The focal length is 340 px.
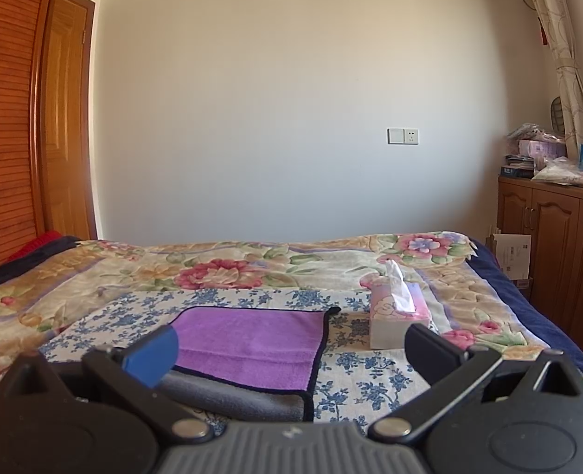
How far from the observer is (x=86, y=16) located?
66.12 inches

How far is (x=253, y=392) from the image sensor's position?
1.252 ft

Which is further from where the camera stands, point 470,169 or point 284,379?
point 470,169

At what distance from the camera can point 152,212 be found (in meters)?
2.030

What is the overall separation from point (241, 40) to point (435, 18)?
114.3 cm

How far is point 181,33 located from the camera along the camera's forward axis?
1764 mm

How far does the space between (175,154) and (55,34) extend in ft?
3.835

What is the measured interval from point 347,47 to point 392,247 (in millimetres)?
1249

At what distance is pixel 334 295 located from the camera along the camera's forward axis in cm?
72.5

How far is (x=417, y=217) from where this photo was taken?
6.033 ft

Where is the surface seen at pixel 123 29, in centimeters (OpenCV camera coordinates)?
(-111.6, -139.4, 178.7)

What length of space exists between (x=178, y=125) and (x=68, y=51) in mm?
952

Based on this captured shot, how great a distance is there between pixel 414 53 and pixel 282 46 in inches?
29.23

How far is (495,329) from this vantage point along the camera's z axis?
0.556m

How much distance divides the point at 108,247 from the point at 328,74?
1409 millimetres

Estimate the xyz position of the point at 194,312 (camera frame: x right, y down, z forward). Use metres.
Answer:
(-0.192, 0.148, 0.649)

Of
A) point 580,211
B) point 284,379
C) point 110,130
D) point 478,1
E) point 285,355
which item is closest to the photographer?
point 284,379

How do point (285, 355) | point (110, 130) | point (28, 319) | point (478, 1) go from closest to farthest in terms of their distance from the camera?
1. point (285, 355)
2. point (28, 319)
3. point (478, 1)
4. point (110, 130)

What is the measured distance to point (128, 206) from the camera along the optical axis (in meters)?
2.042

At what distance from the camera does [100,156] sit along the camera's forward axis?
6.527ft

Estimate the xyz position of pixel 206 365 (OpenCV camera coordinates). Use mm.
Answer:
(-122, 183, 457)

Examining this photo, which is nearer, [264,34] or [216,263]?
[216,263]

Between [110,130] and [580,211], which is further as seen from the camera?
[110,130]
